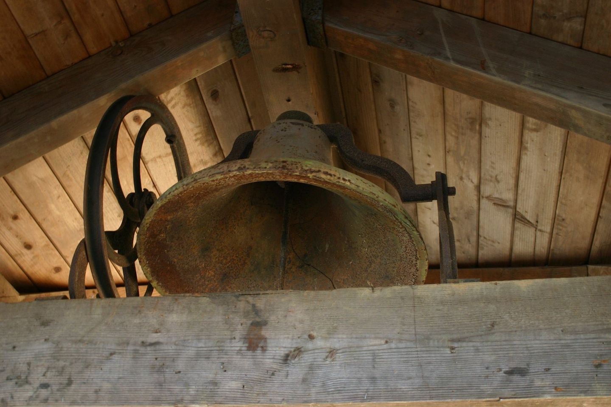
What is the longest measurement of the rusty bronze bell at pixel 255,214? 0.880 m
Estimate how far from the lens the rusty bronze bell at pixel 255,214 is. 2.482 m
